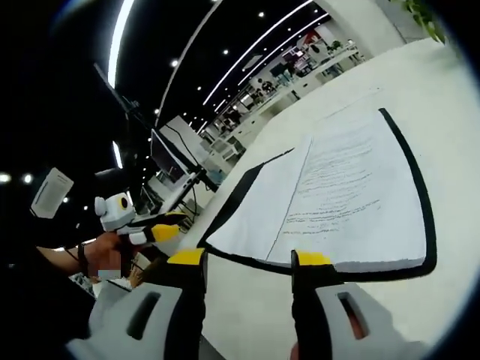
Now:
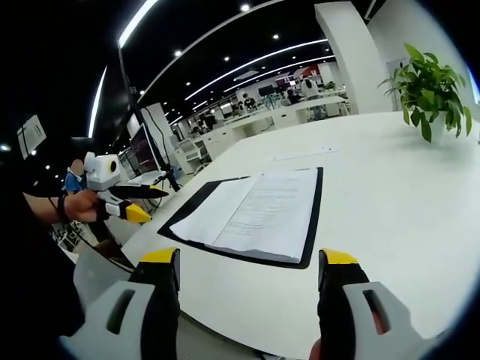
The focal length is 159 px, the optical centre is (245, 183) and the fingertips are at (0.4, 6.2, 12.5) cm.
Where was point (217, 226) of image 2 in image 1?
[272, 227]
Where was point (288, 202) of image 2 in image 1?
[369, 159]
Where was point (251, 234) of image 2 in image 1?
[330, 229]
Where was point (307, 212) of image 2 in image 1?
[405, 164]
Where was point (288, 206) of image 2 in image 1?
[373, 165]
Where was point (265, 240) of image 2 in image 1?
[361, 234]
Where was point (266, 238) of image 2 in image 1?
[361, 231]
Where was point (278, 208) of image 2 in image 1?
[358, 173]
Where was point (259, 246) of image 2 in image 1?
[352, 251]
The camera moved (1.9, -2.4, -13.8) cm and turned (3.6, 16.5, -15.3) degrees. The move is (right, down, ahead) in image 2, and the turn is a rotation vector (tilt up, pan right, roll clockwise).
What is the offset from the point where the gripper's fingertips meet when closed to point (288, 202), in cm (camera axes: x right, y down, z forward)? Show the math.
Same point in image 1: (369, 159)
Lens distortion: too large to triangulate
Depth by eye ≈ 34.8 cm
Right of the camera ≈ 9.6 cm
Down from the camera ≈ 4.1 cm
Offset = (right, down, depth) - fingertips = (9.6, 4.1, 34.8) - (0.4, 6.2, 12.5) = (9.2, -2.1, 22.3) cm
Between the fingers? no
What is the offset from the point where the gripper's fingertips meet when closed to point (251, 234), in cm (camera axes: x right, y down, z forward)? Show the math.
Same point in image 1: (330, 229)
Lens distortion: too large to triangulate
Depth by eye ≈ 30.1 cm
Right of the camera ≈ 1.2 cm
Down from the camera ≈ 9.9 cm
Offset = (right, down, depth) - fingertips = (1.2, 9.9, 30.1) - (0.4, 6.2, 12.5) = (0.8, 3.7, 17.6) cm
Between the fingers? no
